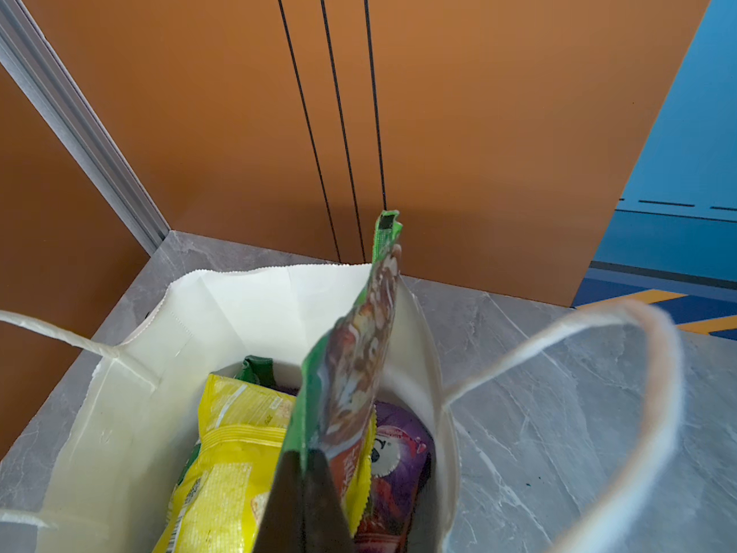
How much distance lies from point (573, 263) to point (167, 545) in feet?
1.359

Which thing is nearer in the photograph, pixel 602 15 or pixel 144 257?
pixel 602 15

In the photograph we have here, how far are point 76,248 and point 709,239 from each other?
2.331 ft

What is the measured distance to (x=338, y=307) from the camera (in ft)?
0.738

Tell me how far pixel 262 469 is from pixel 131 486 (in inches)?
3.16

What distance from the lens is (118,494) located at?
201 millimetres

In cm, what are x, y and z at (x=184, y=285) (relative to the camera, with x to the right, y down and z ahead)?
(-11.1, 0.5, 21.8)

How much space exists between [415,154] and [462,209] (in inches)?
3.05

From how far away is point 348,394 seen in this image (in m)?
0.111

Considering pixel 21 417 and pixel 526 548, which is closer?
pixel 526 548

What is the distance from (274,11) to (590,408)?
0.447 m

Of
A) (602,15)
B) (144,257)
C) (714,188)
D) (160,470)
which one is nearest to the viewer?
(160,470)

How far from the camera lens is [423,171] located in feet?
1.282

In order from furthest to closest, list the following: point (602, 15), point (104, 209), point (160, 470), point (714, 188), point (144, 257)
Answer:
point (144, 257) > point (104, 209) > point (714, 188) > point (602, 15) > point (160, 470)

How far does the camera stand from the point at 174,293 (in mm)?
216

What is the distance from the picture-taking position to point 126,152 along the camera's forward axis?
1.634 feet

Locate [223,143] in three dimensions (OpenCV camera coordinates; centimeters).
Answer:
(-17.6, -15.1, 43.4)

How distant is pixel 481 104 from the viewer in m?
0.325

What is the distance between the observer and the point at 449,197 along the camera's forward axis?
1.337ft

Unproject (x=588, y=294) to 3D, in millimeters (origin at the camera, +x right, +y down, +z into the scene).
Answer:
(227, 16, 458)

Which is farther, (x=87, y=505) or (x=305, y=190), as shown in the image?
(x=305, y=190)

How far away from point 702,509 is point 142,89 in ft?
2.120

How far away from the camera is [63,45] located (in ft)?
1.247
